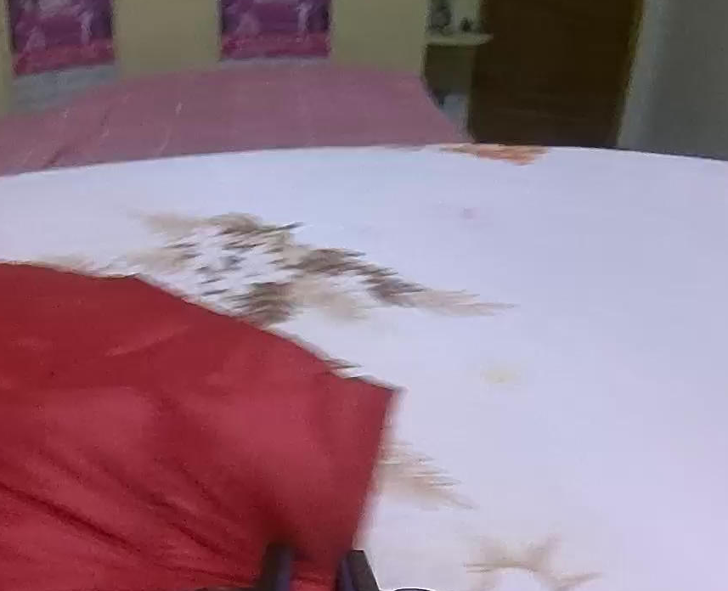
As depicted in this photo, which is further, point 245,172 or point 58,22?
point 58,22

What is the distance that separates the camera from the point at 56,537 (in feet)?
0.448

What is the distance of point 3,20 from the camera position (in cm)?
183.8

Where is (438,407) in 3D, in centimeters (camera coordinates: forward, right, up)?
(22.3, 2.6, -3.9)

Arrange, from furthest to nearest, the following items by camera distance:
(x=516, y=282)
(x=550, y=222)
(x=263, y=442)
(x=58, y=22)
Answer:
(x=58, y=22)
(x=550, y=222)
(x=516, y=282)
(x=263, y=442)

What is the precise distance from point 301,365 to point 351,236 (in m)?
0.144

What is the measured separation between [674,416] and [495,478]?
0.089m

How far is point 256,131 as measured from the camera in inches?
51.04

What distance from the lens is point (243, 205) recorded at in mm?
359

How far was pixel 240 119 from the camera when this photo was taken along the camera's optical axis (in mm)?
1360

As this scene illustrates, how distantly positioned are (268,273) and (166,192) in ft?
0.395

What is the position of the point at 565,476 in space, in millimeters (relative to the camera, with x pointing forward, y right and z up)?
(199, 67, -58)

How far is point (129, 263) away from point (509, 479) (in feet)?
0.677

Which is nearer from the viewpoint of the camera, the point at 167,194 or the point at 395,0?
the point at 167,194

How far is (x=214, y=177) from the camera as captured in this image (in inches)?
15.54

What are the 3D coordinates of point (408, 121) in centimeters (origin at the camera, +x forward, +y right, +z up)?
(140.0, 10.0, 39.3)

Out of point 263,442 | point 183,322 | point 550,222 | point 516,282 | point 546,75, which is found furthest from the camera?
point 546,75

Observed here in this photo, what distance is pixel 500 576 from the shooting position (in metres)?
0.162

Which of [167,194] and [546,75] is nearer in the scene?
[167,194]

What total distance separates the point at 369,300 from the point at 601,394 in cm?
10.6

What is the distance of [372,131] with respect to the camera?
4.299 feet

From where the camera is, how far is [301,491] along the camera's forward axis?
148 mm

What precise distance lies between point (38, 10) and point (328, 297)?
216.2 cm
